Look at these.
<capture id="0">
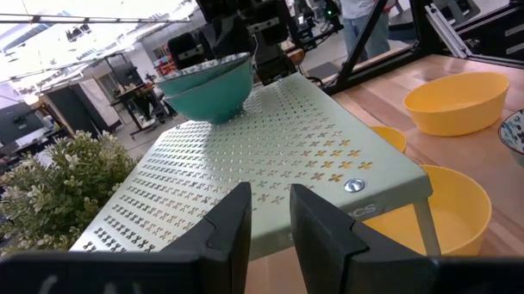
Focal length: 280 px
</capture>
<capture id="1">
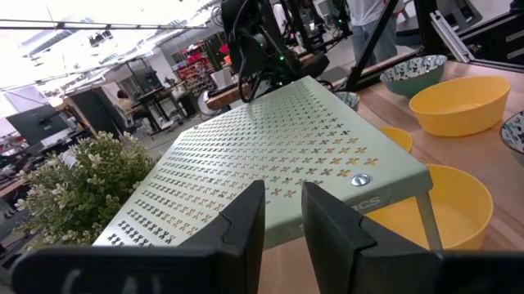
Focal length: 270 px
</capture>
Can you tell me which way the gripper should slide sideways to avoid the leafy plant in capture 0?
right
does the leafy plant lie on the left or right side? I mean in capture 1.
left
